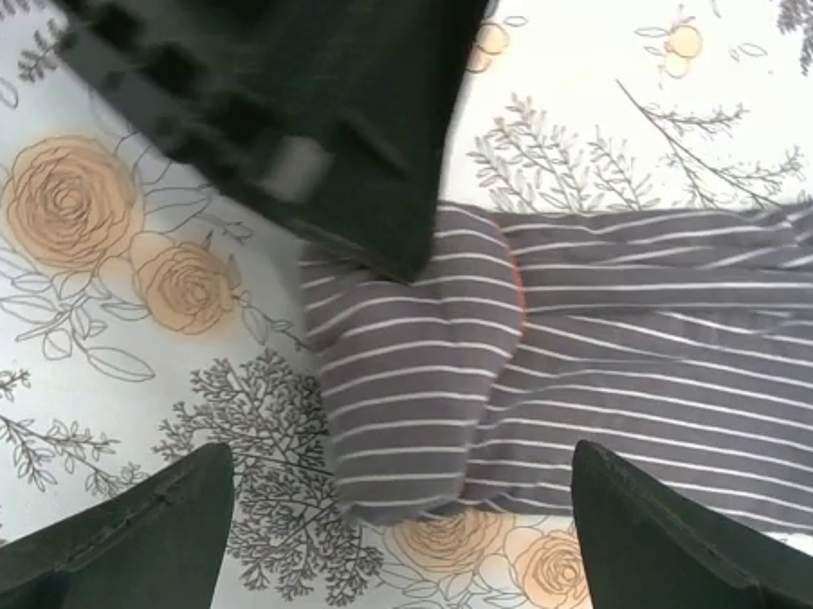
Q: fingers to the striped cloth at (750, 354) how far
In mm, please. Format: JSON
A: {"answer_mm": 137}
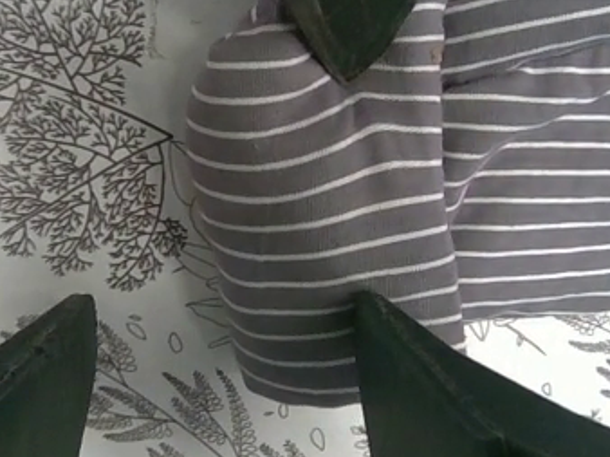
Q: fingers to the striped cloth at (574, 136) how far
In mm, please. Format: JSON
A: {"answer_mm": 88}
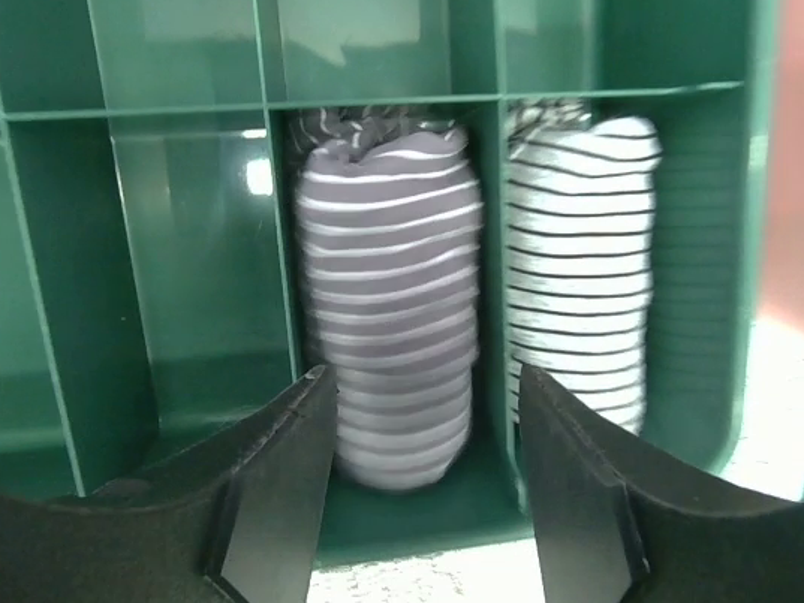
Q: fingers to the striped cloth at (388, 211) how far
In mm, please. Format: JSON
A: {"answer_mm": 45}
